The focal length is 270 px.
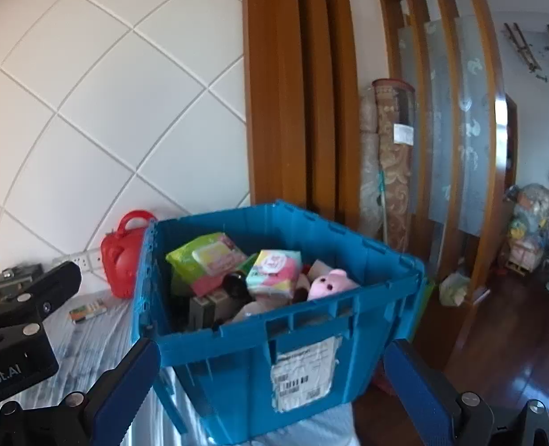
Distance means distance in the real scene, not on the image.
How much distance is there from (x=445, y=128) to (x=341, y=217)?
0.76m

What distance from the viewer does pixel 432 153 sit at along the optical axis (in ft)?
4.17

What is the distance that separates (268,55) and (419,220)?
3.669ft

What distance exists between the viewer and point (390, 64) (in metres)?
1.30

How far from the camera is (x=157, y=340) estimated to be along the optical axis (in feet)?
0.78

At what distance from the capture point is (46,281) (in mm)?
94

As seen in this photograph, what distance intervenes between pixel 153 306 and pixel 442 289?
1.34m

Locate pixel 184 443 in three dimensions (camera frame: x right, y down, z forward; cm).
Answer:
(-16.4, 38.3, 35.0)

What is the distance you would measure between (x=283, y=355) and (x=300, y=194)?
0.80 metres

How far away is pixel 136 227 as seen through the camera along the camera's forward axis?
0.90 metres

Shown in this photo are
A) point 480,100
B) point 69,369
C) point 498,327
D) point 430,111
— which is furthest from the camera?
point 498,327

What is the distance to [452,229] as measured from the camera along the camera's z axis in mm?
1181

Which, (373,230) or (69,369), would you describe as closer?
(69,369)

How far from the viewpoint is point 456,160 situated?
1.09 meters

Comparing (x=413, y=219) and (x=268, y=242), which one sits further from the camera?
(x=413, y=219)

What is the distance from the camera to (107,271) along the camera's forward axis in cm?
79.6

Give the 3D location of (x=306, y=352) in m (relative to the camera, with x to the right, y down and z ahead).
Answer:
(0.042, 0.168, 0.327)

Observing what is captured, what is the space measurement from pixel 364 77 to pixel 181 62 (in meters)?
0.90

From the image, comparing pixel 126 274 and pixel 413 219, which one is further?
pixel 413 219

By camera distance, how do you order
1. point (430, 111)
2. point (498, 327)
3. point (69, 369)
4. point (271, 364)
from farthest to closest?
1. point (498, 327)
2. point (430, 111)
3. point (69, 369)
4. point (271, 364)

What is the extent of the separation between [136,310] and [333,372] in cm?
30.2

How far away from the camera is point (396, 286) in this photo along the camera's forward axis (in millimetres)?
347

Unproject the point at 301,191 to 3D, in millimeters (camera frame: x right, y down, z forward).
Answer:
(103, -124, 1054)
